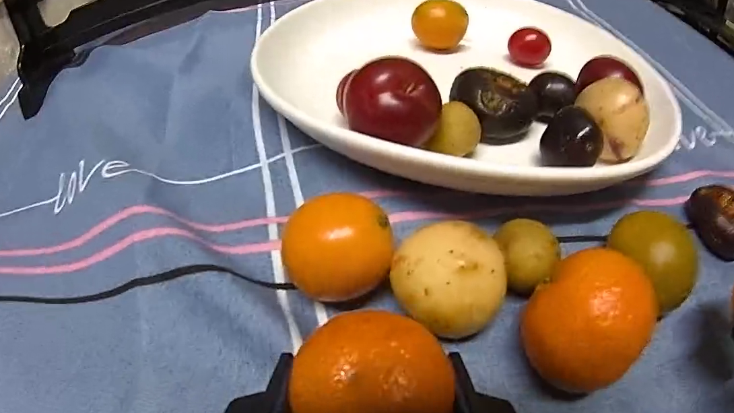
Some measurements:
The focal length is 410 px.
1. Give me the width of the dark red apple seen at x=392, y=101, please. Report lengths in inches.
I'd put it at 1.5 inches.
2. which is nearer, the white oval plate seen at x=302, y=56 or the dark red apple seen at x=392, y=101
That would be the dark red apple.
